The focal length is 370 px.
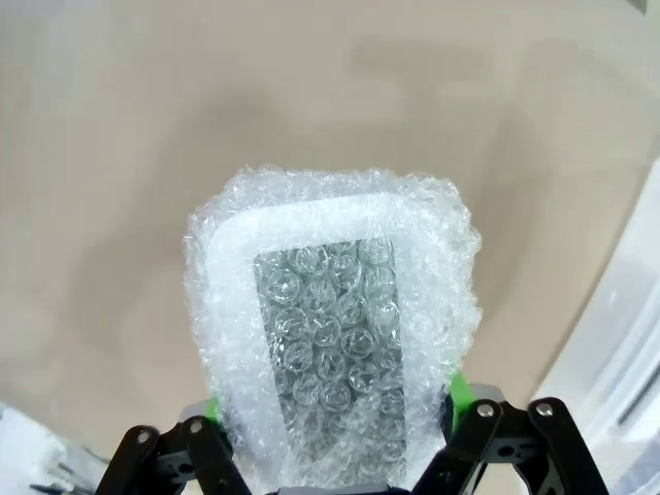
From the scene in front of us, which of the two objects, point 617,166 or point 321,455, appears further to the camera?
point 617,166

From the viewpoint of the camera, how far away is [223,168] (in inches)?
8.58

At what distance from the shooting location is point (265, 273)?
0.096 m

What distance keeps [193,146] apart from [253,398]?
6.57 inches

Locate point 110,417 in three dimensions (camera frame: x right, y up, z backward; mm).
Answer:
(-228, -168, -312)

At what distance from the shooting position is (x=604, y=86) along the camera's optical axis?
0.614ft

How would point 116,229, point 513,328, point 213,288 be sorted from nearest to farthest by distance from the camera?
point 213,288 → point 116,229 → point 513,328

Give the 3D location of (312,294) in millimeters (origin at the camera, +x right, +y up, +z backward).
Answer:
(-5, -11, -99)

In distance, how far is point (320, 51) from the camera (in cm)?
19.1

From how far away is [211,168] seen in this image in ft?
0.714

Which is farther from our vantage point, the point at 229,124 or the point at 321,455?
the point at 229,124

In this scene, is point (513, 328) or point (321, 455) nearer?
point (321, 455)

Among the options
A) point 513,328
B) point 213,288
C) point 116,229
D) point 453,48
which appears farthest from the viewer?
point 513,328

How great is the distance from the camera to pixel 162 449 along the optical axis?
9.0 cm

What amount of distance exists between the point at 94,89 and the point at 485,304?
1.010ft

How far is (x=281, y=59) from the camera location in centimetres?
19.3

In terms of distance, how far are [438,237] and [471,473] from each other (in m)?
0.063

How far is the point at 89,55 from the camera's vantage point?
187mm

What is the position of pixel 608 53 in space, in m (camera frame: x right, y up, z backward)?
(0.188, 0.136, -0.178)

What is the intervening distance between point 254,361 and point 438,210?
2.58 inches

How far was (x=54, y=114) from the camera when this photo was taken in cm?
20.2

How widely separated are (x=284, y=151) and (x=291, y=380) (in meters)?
0.148

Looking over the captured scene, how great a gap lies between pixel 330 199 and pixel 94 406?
36.8 cm
